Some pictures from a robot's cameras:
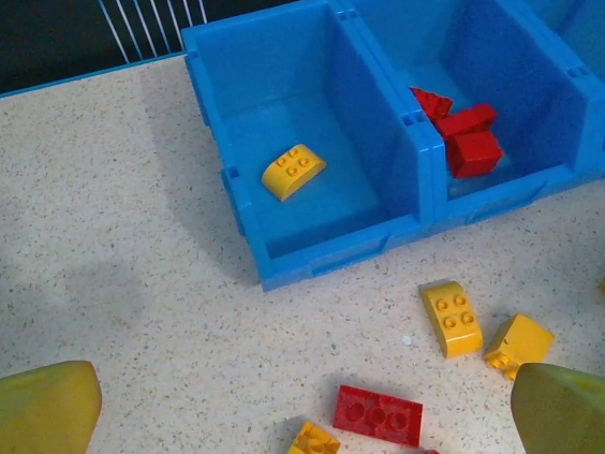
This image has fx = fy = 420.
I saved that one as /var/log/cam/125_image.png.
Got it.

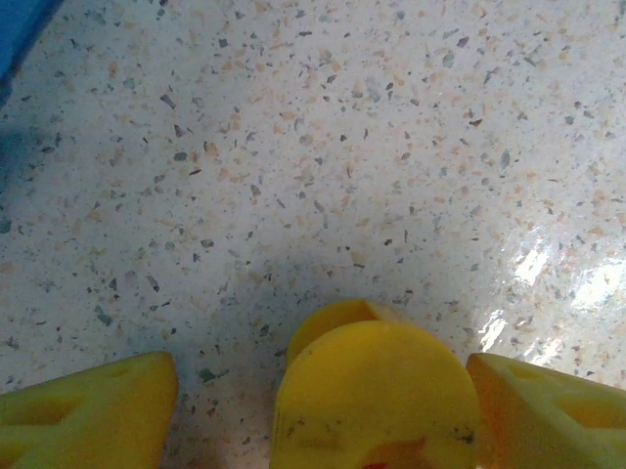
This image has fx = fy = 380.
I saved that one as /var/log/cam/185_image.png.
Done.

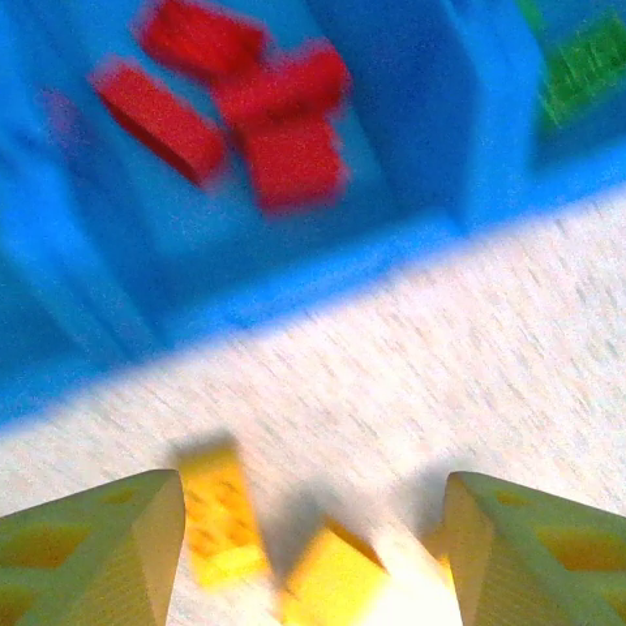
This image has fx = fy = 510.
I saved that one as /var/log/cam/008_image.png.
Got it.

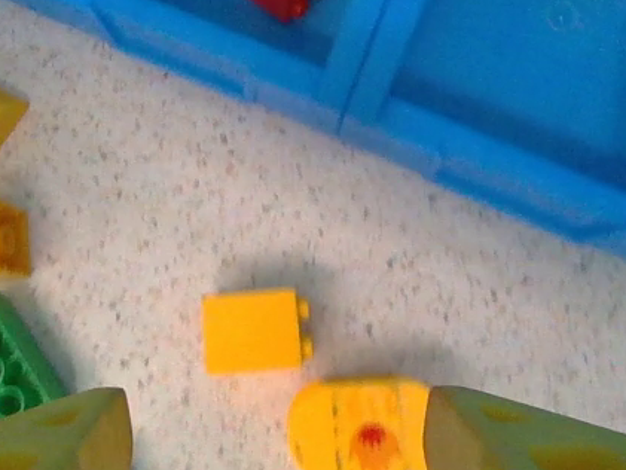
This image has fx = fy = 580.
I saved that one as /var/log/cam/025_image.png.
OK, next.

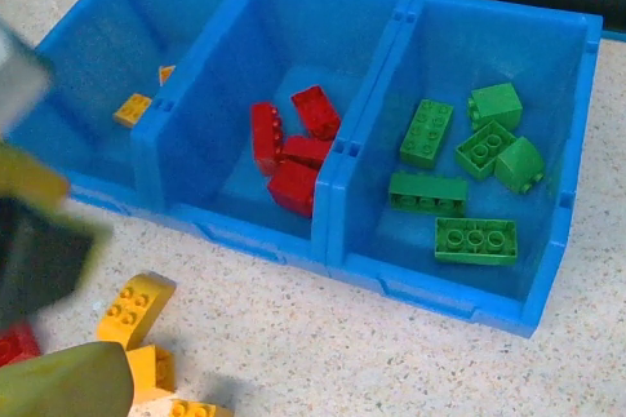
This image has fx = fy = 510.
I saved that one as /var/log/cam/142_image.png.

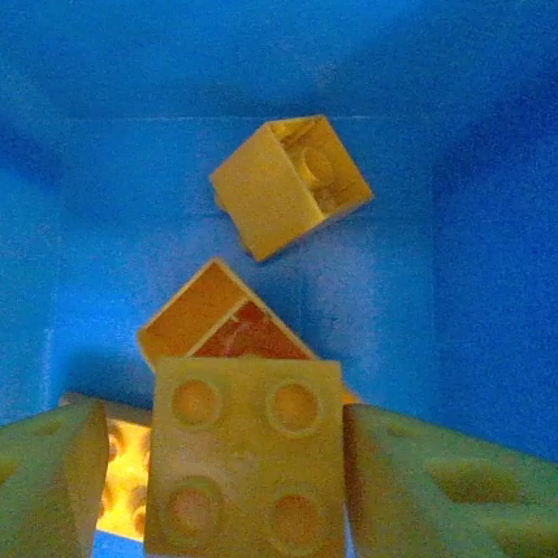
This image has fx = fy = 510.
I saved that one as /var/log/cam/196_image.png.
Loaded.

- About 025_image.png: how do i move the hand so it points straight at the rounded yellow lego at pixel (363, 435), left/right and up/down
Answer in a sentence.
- Shift 3.4 centimeters right and 10.6 centimeters down.
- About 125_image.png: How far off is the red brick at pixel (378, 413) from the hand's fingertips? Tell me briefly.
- About 25.4 centimeters from the red brick at pixel (378, 413).
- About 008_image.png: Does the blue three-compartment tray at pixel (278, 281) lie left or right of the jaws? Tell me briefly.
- Left!
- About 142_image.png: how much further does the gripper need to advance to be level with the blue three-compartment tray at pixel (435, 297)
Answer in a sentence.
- That'd be 21.4 centimeters.
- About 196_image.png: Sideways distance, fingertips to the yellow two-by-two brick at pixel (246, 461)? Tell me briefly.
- 0.4 centimeters right.
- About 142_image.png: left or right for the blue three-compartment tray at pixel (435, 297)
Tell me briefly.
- right
